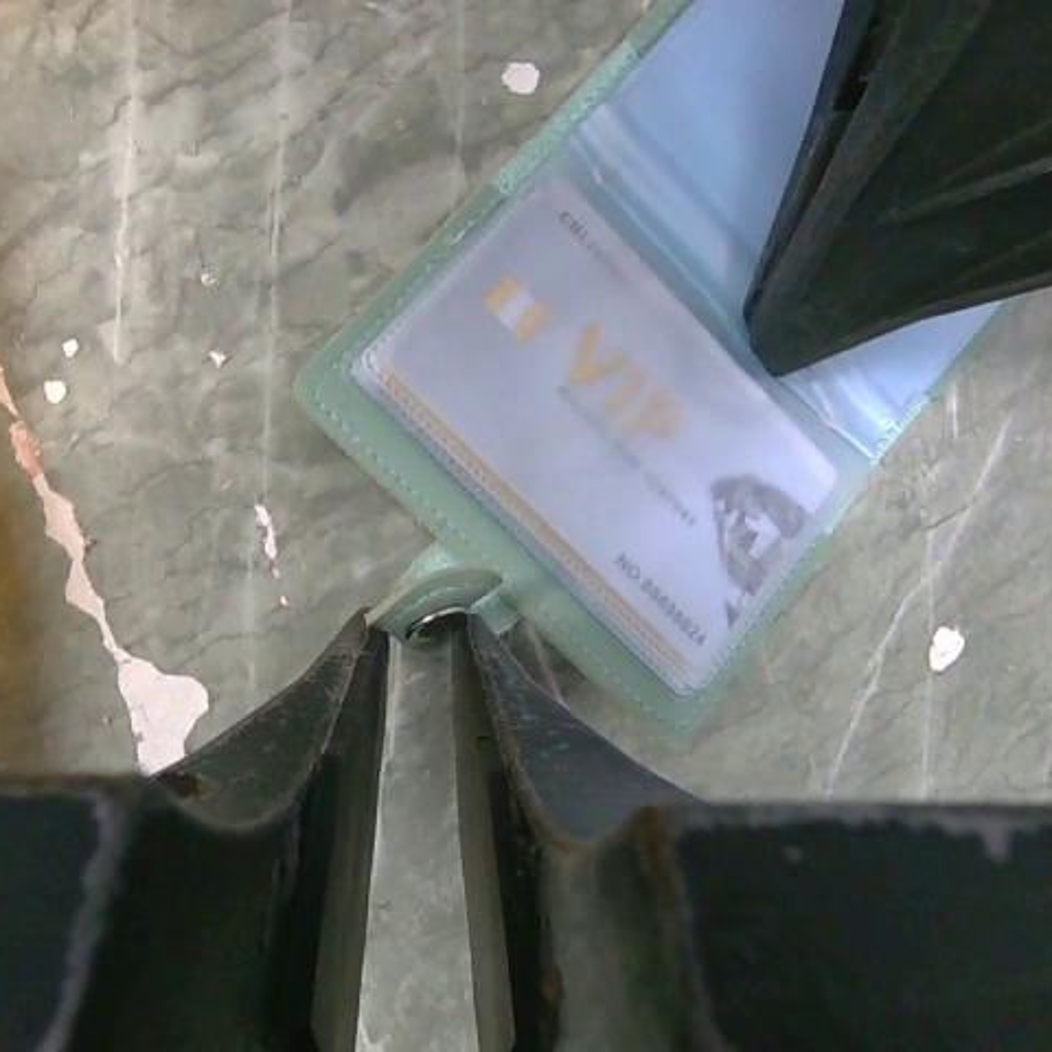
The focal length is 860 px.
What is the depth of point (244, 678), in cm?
17.2
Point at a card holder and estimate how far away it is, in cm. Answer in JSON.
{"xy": [553, 389], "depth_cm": 17.2}
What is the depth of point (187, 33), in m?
0.162
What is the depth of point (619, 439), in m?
0.174
